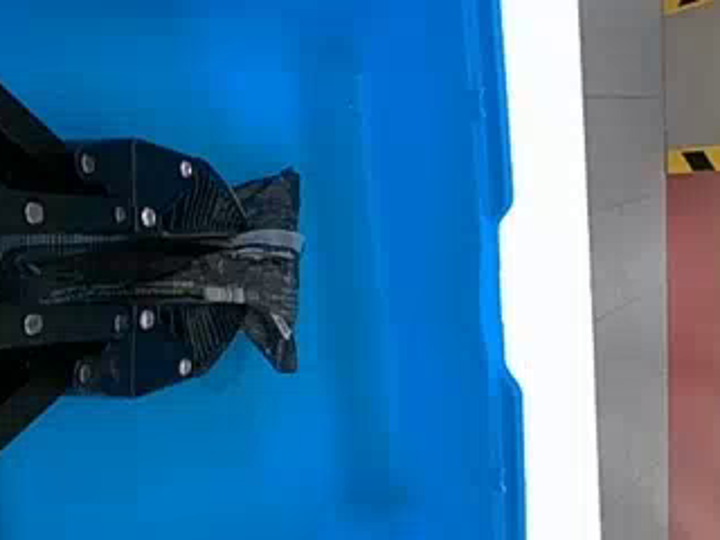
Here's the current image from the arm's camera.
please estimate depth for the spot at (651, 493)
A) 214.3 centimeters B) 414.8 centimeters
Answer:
A
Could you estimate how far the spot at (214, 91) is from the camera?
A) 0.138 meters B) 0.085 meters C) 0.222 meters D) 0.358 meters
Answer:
C
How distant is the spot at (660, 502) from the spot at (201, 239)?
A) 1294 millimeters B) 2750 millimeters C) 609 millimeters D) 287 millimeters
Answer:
B
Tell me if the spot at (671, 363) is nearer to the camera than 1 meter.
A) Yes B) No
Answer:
B
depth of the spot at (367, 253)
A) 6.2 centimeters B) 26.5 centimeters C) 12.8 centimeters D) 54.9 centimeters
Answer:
B
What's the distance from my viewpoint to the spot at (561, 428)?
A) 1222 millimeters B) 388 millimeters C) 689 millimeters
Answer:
B
